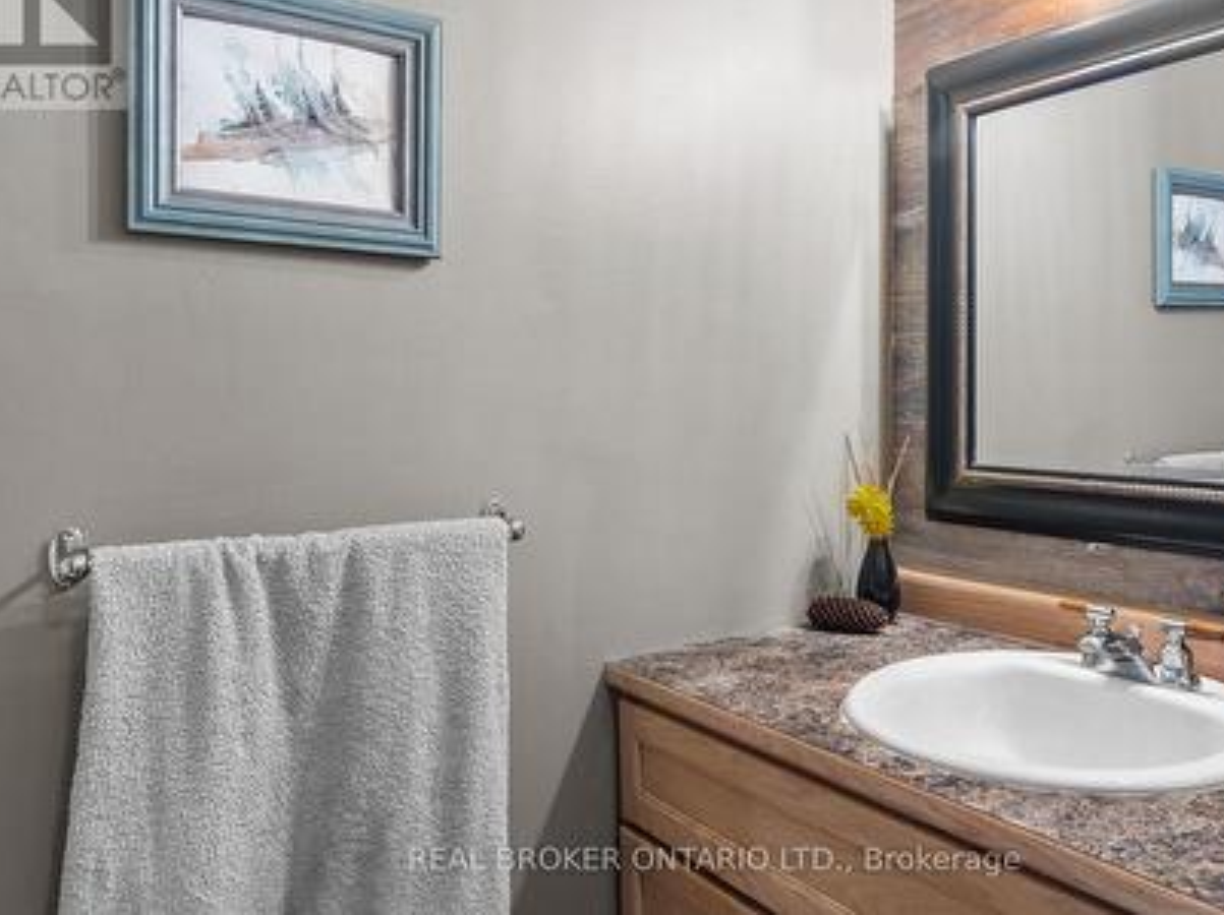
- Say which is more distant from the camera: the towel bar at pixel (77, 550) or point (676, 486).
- point (676, 486)
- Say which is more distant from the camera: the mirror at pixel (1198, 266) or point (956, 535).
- point (956, 535)
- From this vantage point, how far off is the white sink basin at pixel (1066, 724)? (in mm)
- 1563 mm
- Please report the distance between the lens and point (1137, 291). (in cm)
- 170.9 cm
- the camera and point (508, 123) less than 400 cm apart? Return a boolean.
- true
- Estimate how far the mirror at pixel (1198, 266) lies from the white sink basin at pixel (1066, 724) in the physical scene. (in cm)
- 59.3 cm
